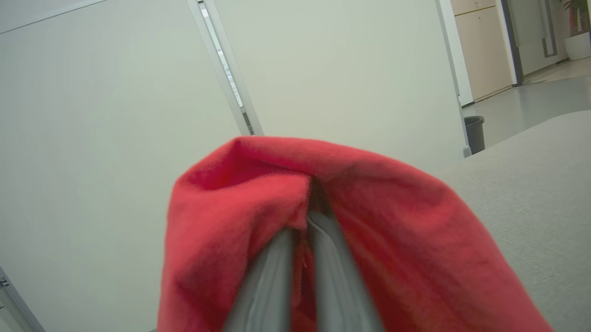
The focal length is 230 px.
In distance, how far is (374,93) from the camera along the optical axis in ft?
3.280

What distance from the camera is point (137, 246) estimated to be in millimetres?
847

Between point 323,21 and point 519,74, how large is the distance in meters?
3.798

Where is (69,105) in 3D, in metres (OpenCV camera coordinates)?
(-0.775, -0.203, 0.749)

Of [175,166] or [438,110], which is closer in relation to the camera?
[175,166]

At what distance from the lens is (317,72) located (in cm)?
93.7

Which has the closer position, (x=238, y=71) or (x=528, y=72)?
(x=238, y=71)

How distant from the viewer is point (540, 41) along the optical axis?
120.87 inches

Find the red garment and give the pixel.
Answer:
(393, 221)

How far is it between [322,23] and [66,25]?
3.017 ft

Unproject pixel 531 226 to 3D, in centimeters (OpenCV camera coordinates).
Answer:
(37.0, 9.6, 33.7)

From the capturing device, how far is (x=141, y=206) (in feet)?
2.751

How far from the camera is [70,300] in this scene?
0.803 metres

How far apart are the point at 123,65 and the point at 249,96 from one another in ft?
1.466

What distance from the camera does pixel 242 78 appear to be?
88.0 centimetres

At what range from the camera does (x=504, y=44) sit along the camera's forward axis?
298.1cm

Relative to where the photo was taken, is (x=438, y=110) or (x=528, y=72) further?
(x=528, y=72)

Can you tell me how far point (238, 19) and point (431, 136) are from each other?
1.002 meters
